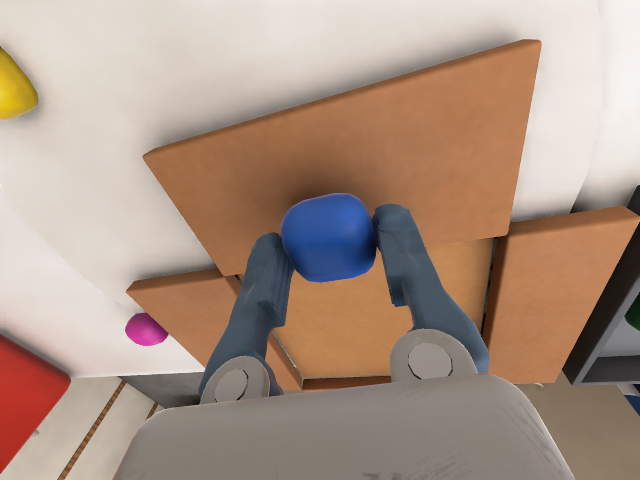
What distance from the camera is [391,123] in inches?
4.52

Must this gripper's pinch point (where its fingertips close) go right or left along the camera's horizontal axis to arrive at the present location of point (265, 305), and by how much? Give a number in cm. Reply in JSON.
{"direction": "left", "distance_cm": 2.5}

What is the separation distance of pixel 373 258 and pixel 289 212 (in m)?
0.04

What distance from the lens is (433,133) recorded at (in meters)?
0.12

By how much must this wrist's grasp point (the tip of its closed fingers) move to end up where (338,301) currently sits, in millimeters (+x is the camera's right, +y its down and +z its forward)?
(10, 49, 89)

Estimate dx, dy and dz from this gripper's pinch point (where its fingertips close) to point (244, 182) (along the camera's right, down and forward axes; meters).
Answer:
(-0.045, -0.030, 0.016)

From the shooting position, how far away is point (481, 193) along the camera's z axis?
0.13 meters

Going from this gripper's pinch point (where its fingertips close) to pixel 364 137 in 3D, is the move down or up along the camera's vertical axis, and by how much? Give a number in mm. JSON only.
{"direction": "up", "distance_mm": 46}

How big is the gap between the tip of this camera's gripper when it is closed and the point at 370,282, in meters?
0.09

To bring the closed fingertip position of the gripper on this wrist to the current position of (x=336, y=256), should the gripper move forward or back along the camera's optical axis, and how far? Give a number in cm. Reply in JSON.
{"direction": "back", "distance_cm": 1.8}

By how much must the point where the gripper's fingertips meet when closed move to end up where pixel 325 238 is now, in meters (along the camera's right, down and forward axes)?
(-0.003, -0.001, -0.022)

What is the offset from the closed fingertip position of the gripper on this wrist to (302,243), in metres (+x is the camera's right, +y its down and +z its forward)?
(-0.012, 0.001, -0.019)

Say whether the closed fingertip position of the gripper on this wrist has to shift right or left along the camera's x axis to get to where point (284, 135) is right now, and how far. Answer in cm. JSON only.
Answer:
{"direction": "left", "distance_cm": 2.2}

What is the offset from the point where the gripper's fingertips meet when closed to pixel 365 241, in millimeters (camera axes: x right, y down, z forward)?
(13, 1, -18)

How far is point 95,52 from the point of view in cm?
12.2

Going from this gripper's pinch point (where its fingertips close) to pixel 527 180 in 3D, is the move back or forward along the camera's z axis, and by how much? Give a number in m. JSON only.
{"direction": "forward", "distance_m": 0.018}

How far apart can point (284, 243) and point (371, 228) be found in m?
0.04

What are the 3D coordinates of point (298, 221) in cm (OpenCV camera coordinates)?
(-0.8, -0.7, 10.4)

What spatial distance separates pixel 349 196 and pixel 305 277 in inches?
1.60

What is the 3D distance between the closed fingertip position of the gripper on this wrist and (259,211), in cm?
5.0
